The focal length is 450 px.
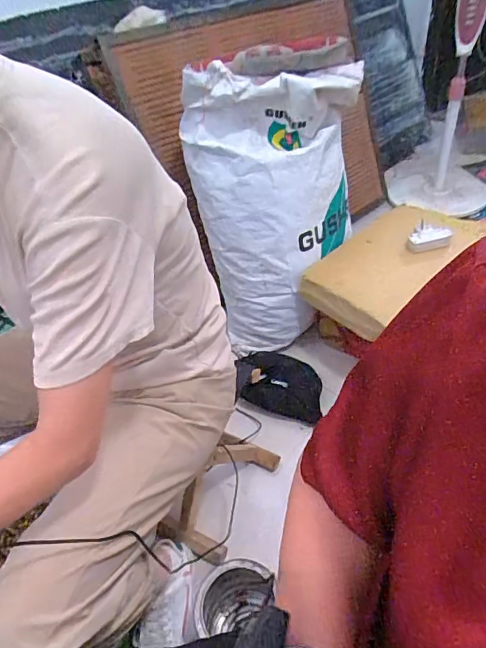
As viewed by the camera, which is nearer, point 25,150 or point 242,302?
point 25,150

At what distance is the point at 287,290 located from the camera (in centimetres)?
110.7

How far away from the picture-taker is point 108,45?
3.438 feet

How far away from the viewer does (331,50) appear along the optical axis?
867mm

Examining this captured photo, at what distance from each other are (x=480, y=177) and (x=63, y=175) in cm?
167.7

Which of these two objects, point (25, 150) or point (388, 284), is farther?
point (388, 284)

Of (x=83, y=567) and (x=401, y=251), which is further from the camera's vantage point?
(x=401, y=251)

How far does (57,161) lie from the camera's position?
381mm

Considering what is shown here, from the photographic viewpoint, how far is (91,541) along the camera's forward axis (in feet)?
1.584

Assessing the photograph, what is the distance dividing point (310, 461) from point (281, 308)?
2.566ft

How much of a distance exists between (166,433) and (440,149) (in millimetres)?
1775

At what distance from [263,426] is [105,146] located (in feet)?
2.433

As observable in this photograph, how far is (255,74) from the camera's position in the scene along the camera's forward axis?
2.929 feet

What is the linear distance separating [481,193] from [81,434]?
1.586 meters

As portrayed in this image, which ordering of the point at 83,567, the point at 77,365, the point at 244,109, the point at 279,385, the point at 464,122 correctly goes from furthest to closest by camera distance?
the point at 464,122 → the point at 279,385 → the point at 244,109 → the point at 83,567 → the point at 77,365

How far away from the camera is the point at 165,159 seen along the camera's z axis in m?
1.151

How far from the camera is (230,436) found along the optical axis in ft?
3.275

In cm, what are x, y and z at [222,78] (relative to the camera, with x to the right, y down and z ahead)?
(-3.9, -46.6, 85.6)

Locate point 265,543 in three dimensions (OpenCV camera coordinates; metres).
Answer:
(0.045, 0.437, 0.898)

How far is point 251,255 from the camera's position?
1065mm

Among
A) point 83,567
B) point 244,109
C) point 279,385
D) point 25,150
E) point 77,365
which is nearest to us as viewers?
point 25,150

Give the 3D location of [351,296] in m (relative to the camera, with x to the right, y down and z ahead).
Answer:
(0.253, -0.063, 1.047)

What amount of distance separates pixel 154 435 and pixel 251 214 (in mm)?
586
